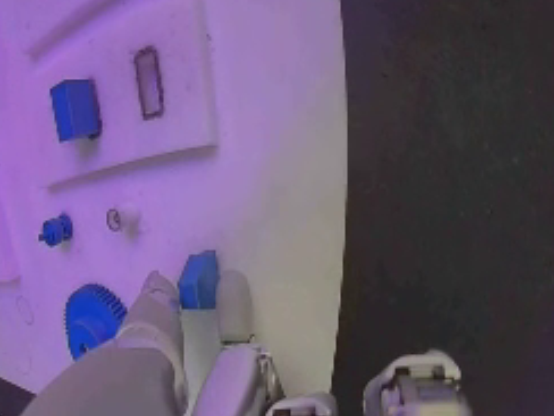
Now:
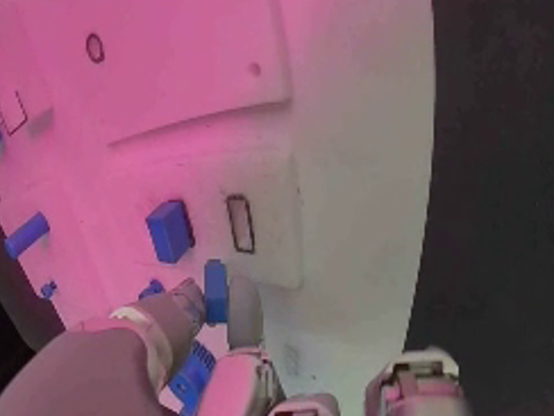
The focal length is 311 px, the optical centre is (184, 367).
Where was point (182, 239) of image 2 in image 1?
[88, 119]
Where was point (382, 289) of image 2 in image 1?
[314, 124]
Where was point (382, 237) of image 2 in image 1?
[304, 58]
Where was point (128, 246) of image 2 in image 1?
[36, 172]
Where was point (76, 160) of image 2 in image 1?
out of view
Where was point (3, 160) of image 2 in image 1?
out of view
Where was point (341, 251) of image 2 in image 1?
[261, 87]
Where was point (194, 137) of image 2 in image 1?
[108, 11]
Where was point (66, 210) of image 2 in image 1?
out of view
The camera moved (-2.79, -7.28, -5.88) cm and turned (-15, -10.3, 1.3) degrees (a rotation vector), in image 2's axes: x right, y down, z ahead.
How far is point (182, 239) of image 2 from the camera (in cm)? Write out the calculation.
In image 1: (88, 119)
Lens distortion: too large to triangulate
Depth ≈ 16.2 cm
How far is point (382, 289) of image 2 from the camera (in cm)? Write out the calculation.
In image 1: (314, 124)
Lens distortion: too large to triangulate
Depth ≈ 12.8 cm
